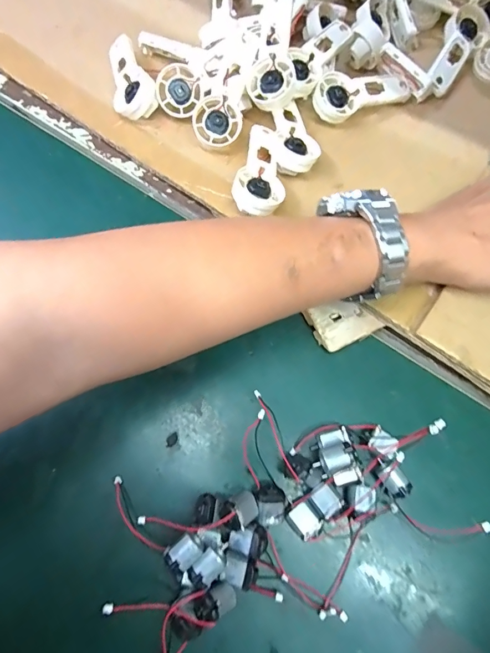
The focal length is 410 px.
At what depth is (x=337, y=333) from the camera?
1.016 feet

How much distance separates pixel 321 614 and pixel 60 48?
51.9cm

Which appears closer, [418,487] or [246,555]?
[246,555]

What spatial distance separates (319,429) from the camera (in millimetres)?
298

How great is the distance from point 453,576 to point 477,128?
365 millimetres

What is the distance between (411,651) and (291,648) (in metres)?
0.077

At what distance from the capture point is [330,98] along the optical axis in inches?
13.89

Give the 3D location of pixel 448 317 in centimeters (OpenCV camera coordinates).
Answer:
(14.8, -0.6, 29.9)

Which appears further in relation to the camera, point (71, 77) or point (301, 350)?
point (71, 77)

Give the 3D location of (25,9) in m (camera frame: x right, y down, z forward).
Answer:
(-0.218, -0.315, 0.407)

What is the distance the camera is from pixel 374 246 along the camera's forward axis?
0.243 m

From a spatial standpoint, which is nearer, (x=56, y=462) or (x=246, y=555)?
(x=246, y=555)

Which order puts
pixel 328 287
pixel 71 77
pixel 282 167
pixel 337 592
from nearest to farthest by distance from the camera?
pixel 328 287 < pixel 337 592 < pixel 282 167 < pixel 71 77

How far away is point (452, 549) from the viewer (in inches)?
11.05

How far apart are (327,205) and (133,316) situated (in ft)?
0.477

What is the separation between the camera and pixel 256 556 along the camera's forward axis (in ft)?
0.865

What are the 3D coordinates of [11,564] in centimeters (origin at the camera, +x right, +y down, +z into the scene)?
(-15.4, 15.6, 27.1)

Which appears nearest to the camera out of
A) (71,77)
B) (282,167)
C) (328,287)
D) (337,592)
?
(328,287)

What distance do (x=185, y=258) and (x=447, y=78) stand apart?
0.336 metres

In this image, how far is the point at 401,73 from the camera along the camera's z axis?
1.224 ft

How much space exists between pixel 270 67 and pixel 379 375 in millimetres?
263

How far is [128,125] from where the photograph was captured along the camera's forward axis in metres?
0.365

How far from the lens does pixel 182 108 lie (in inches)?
14.21
